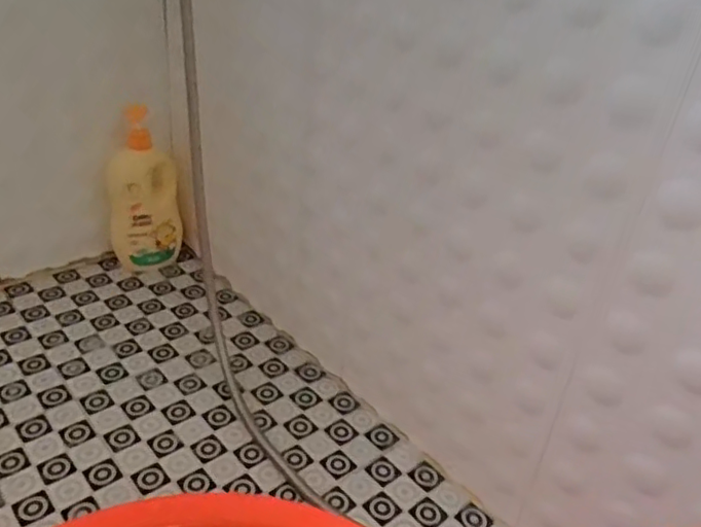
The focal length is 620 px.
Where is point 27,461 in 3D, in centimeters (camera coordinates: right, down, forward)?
(-37.3, 22.8, 71.2)

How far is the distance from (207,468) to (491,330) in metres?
0.373

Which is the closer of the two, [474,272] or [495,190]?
[495,190]

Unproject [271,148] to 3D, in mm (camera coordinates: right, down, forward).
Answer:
(-103, -150, 812)

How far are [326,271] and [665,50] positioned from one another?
1.607 feet

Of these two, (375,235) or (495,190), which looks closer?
(495,190)

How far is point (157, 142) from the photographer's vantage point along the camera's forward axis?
40.23 inches

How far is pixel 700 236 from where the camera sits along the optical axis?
456 millimetres

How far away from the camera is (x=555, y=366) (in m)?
0.585

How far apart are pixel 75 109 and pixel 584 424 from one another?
0.856 meters

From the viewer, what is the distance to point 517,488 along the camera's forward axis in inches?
26.77

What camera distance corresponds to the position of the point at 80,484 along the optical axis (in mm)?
695

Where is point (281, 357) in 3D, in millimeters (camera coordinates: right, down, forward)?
(-105, 142, 934)

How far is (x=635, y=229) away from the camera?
1.625 feet

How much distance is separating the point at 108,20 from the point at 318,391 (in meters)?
0.626

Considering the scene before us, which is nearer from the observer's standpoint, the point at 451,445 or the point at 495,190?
the point at 495,190

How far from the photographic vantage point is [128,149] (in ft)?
3.346

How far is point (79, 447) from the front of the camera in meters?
0.739

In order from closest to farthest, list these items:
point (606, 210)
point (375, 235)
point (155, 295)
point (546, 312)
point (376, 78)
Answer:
point (606, 210) → point (546, 312) → point (376, 78) → point (375, 235) → point (155, 295)

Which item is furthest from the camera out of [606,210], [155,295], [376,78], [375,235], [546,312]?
[155,295]

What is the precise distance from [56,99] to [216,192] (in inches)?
12.30

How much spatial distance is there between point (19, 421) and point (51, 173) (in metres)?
0.422

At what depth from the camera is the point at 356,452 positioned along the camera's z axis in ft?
2.546
